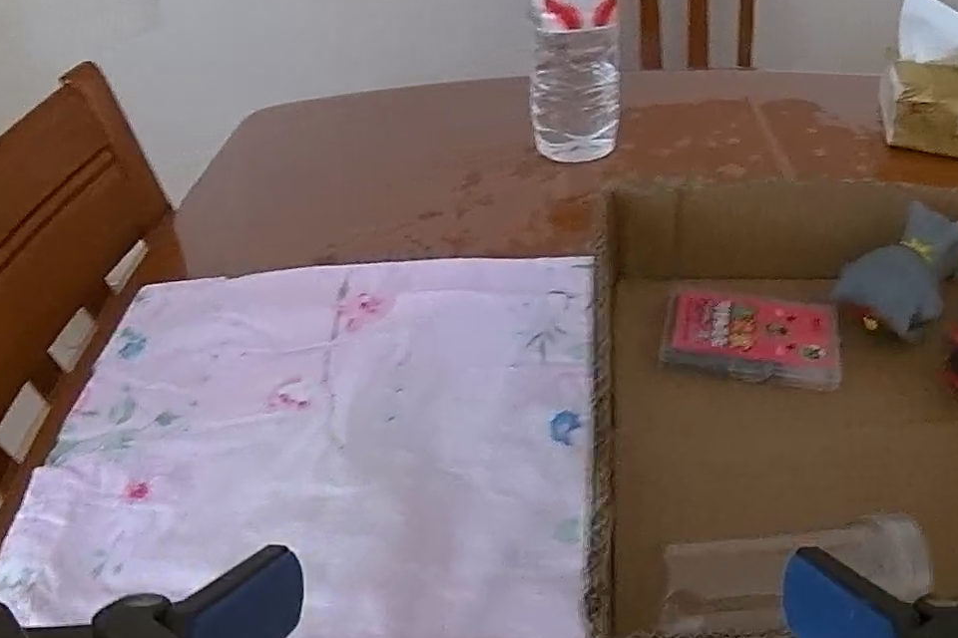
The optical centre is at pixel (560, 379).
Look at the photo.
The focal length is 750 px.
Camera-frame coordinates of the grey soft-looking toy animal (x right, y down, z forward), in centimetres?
(17.3, -4.7, 33.0)

